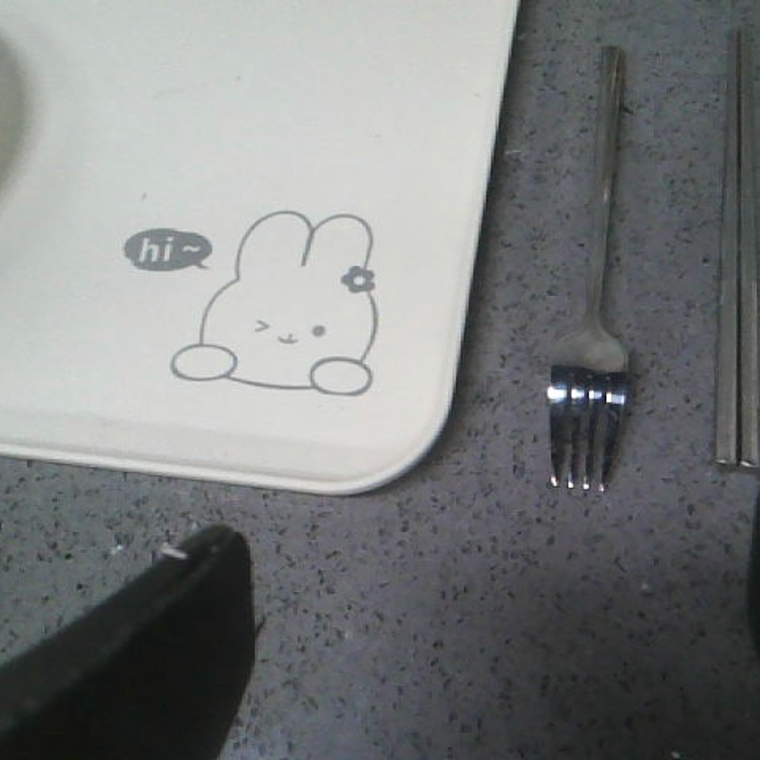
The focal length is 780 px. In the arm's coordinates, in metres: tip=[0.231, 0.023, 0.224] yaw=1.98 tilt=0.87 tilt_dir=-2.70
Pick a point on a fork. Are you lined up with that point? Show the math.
Fork: pixel (588, 387)
Going straight down, the gripper lands at: (526, 677)
Error right in the picture ≈ 0.023 m
Error up in the picture ≈ 0.086 m
Picture right, in the arm's axes = (cos(yaw), sin(yaw)) = (cos(1.98), sin(1.98)) = (-0.398, 0.917)
Picture up, in the arm's axes = (-sin(yaw), cos(yaw)) = (-0.917, -0.398)
Move = error right × picture right + error up × picture up = 0.023 × (-0.398, 0.917) + 0.086 × (-0.917, -0.398) = (-0.088, -0.013) m
Goal = tip + move = (0.231, 0.023) + (-0.088, -0.013) = (0.143, 0.010) m
Length of the move = √((-0.088)² + (-0.013)²) = 0.089 m
Lined up (within 0.02 m)? 0.089 ≥ 0.02, so no
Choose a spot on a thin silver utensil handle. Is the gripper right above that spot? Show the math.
Thin silver utensil handle: pixel (610, 98)
Going straight down, the gripper lands at: (526, 677)
Error right in the picture ≈ 0.040 m
Error up in the picture ≈ 0.210 m
Picture right, in the arm's axes = (cos(yaw), sin(yaw)) = (cos(1.98), sin(1.98)) = (-0.398, 0.917)
Picture up, in the arm's axes = (-sin(yaw), cos(yaw)) = (-0.917, -0.398)
Move = error right × picture right + error up × picture up = 0.040 × (-0.398, 0.917) + 0.210 × (-0.917, -0.398) = (-0.208, -0.047) m
Goal = tip + move = (0.231, 0.023) + (-0.208, -0.047) = (0.023, -0.024) m
Length of the move = √((-0.208)² + (-0.047)²) = 0.213 m
Lined up (within 0.02 m)? 0.213 ≥ 0.02, so no
